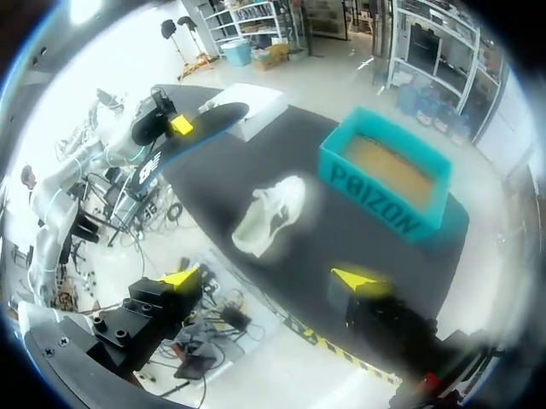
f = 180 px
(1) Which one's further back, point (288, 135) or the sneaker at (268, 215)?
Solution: Point (288, 135)
